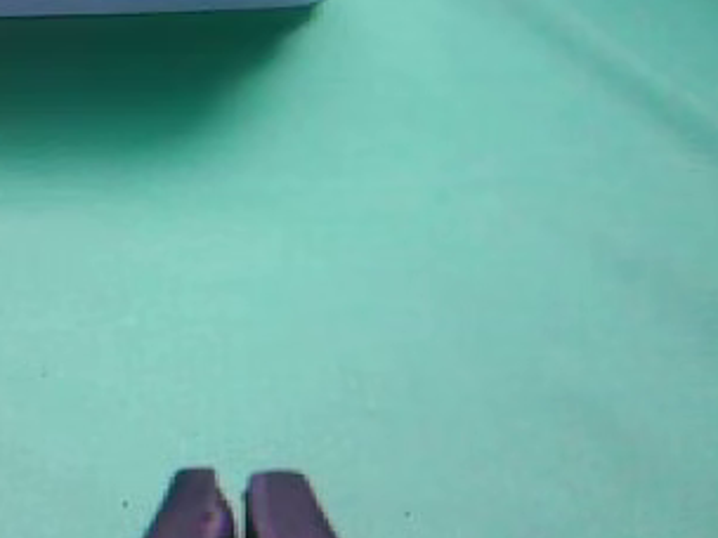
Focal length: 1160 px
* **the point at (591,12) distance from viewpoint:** 0.503 m
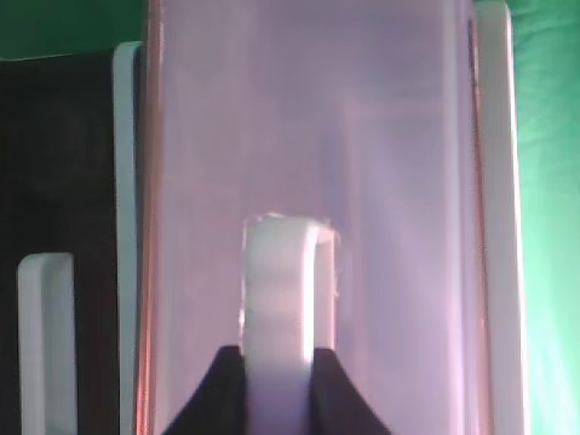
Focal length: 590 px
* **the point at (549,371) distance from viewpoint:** 0.491 m
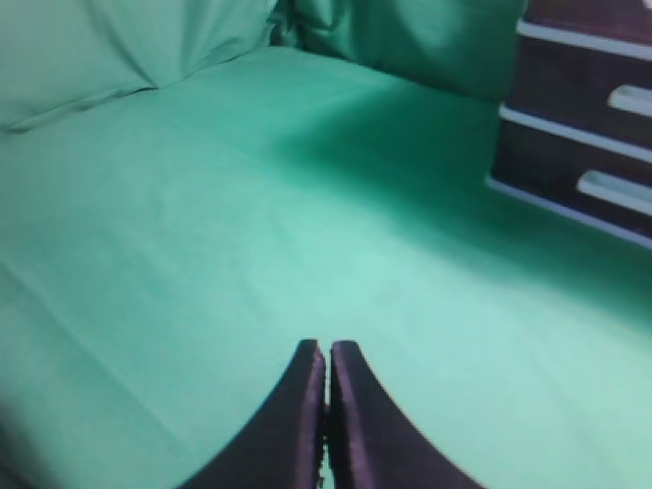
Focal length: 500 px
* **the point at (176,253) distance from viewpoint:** 0.557 m
